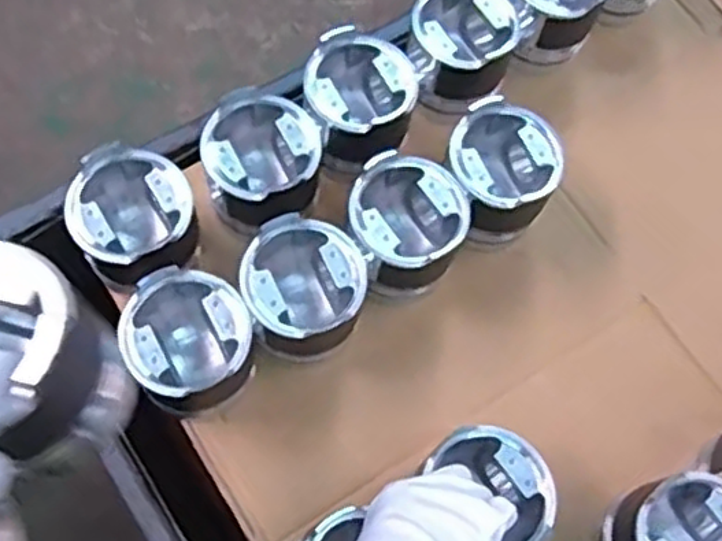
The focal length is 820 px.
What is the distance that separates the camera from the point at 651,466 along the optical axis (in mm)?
694

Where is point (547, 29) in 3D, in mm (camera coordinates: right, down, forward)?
(176, -228, 781)

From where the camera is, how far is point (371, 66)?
2.463 feet

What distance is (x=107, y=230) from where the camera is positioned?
654mm

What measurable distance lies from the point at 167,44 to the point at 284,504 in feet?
4.062

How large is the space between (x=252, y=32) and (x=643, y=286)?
113.5 centimetres

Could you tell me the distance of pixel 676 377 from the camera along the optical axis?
2.417 ft

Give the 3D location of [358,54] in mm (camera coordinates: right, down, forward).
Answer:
(-2, -195, 745)

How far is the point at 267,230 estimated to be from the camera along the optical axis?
0.650m

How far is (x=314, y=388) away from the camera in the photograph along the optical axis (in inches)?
27.50

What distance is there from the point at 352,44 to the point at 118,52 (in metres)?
1.057

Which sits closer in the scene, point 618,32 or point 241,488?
point 241,488

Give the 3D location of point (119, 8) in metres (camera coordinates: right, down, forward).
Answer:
(-0.475, -0.515, 1.630)

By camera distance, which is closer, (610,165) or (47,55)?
(610,165)

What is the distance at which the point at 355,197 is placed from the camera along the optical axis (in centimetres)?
67.9

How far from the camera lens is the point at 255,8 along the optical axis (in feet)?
5.502

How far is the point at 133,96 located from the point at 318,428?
1.186 metres

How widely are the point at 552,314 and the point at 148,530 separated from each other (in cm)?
39.8

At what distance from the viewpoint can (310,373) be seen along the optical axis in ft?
2.296

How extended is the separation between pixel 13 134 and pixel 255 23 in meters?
0.526

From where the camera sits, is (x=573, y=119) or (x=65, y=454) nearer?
(x=65, y=454)

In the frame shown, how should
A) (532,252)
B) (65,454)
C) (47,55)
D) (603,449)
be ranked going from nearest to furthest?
(65,454) < (603,449) < (532,252) < (47,55)

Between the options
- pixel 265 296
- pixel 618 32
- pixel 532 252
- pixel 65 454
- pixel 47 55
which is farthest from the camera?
pixel 47 55
